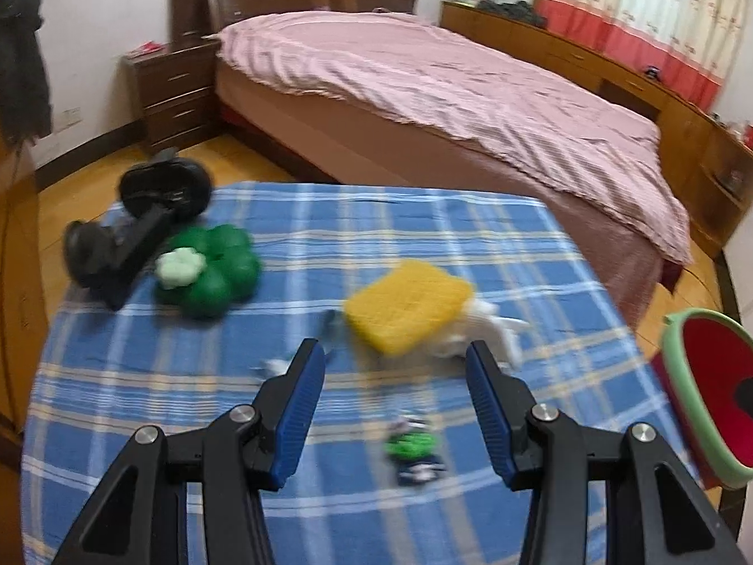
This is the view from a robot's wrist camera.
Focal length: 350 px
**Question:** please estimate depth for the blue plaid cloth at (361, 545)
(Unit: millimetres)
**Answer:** 146 mm

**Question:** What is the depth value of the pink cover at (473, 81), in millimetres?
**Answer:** 1177 mm

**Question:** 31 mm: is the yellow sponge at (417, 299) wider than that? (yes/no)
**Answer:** yes

